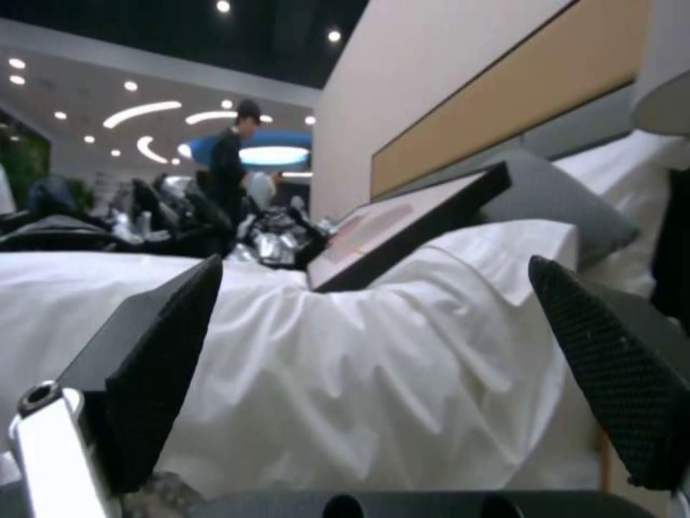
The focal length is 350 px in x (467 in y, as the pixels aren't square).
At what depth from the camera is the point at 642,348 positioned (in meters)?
0.07

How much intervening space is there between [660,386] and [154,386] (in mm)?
112

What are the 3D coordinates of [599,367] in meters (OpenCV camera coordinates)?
(0.065, 0.021, 0.088)

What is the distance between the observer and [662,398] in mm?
71

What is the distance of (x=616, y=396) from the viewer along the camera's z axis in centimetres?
8.3

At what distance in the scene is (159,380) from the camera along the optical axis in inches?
3.33

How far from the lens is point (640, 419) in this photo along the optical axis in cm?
7.6

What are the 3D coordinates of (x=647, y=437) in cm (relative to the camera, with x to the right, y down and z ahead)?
(6.6, 2.9, 7.4)

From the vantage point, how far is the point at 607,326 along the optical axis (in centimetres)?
8.5

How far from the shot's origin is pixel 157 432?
0.275 feet

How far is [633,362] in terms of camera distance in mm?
77

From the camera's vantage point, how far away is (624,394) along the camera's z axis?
80mm

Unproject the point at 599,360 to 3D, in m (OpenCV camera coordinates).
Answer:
(0.065, 0.020, 0.088)
